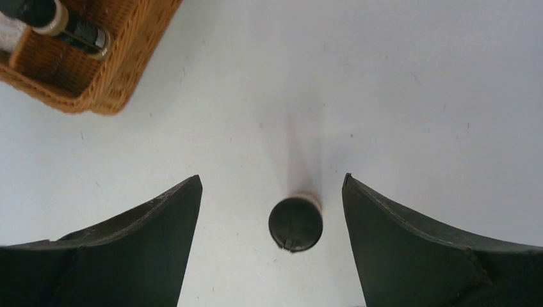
Can you estimate how far the spot at pixel <314, 96> is from the spot at pixel <412, 238>? I need it in m. Digits only. -> 0.253
Which is the closer of the two, the spot at pixel <234, 73> or the spot at pixel <412, 238>? -> spot at pixel <412, 238>
Where along the depth axis is the spot at pixel <365, 30>, counting from the camera? I need it in m. Digits only. -> 0.310
Work out how far the spot at pixel <316, 201> is from the spot at pixel <234, 73>. I need it in m. Digits only. -> 0.179
The spot at pixel <314, 96> closer than 0.56 m to the lens? -> yes
